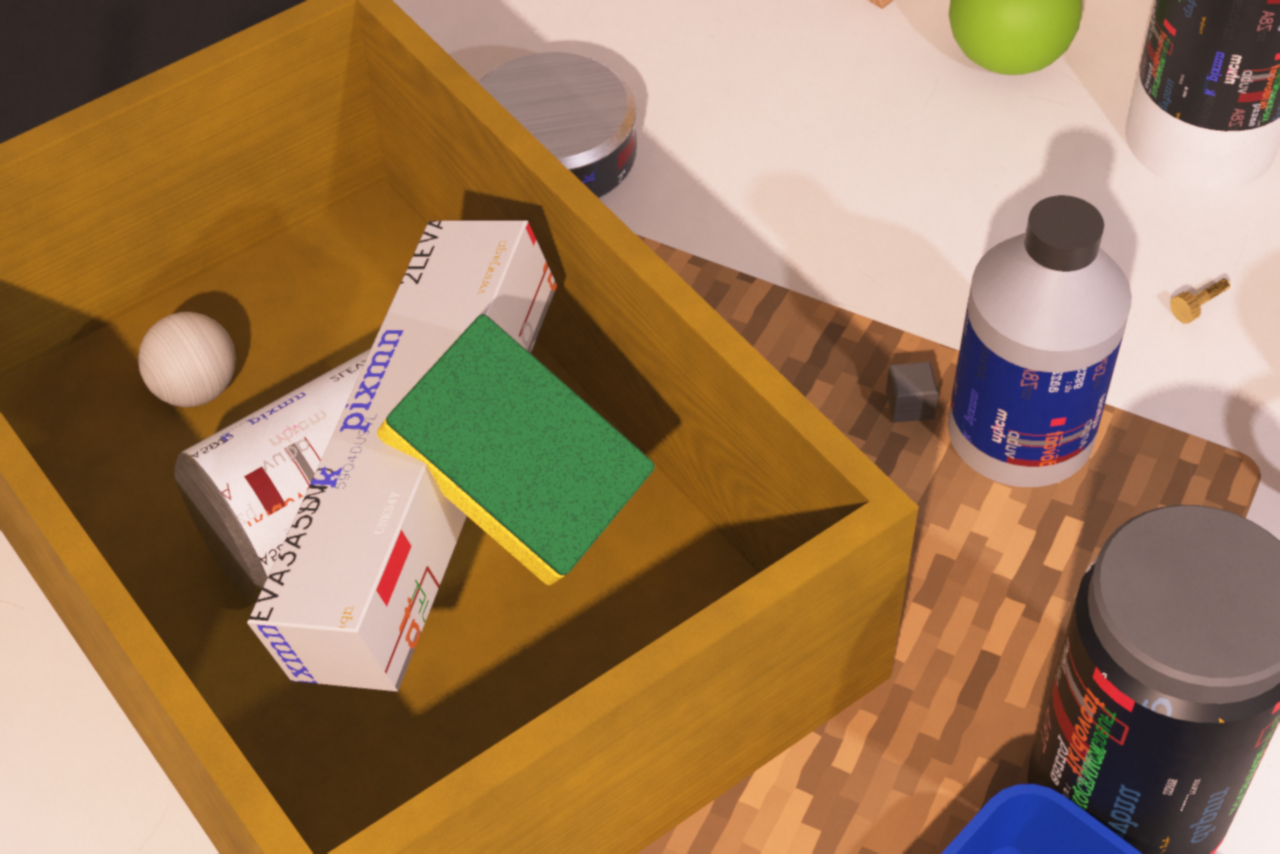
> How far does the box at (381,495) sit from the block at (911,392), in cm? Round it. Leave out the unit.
27
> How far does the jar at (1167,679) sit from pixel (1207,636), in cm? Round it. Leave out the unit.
2
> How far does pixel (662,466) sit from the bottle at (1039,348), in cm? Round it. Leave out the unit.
18
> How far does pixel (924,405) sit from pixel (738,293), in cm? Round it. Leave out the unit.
11
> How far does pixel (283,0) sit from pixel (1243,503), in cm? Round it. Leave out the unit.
147
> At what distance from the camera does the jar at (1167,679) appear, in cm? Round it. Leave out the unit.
66
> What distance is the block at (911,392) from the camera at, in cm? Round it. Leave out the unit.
89
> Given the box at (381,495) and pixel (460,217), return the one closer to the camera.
box at (381,495)
